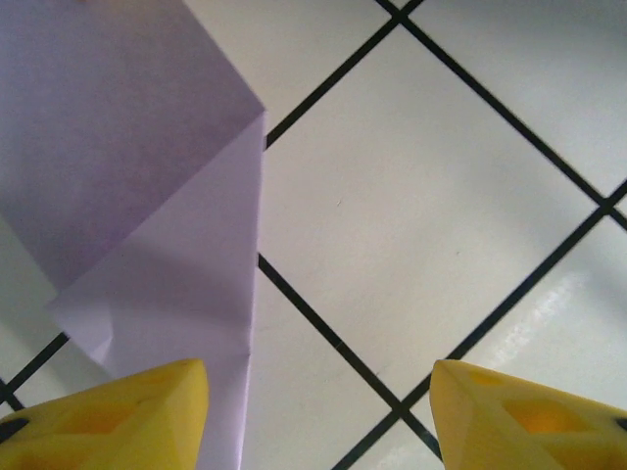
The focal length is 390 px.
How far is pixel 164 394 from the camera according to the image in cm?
7.3

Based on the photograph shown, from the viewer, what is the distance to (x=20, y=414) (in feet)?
0.218

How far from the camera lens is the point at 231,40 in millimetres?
146

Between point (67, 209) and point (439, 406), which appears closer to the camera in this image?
point (439, 406)

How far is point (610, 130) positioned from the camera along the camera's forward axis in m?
0.135

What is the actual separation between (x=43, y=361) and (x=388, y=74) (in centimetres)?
16.3

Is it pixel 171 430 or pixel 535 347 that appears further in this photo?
pixel 535 347

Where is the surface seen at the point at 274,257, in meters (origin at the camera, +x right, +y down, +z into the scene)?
(-0.013, 0.007, 0.138)

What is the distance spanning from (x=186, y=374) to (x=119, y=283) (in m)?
0.074

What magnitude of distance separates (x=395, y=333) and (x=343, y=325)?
0.018m

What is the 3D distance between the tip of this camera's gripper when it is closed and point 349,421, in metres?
0.049

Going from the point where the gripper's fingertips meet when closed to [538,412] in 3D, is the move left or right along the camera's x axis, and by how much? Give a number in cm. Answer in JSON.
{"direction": "right", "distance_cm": 4.1}

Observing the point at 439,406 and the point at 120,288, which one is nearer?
the point at 439,406

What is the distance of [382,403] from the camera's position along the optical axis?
5.17 inches

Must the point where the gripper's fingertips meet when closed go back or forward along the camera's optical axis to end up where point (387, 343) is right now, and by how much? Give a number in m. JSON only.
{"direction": "forward", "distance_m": 0.039}

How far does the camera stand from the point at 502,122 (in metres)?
0.137

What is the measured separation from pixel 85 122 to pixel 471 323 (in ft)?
0.518

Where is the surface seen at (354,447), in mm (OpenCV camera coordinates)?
(14, 72, 131)

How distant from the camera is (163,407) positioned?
0.226 ft

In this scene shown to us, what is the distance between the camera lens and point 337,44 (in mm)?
143

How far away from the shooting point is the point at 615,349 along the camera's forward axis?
0.422 feet

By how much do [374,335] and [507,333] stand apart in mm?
45

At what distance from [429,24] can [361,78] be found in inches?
1.28

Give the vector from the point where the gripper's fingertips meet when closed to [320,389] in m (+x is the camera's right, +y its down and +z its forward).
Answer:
(0.002, 0.018, 0.039)

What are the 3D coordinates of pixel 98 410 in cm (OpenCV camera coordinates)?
(-4.0, 3.2, 7.1)
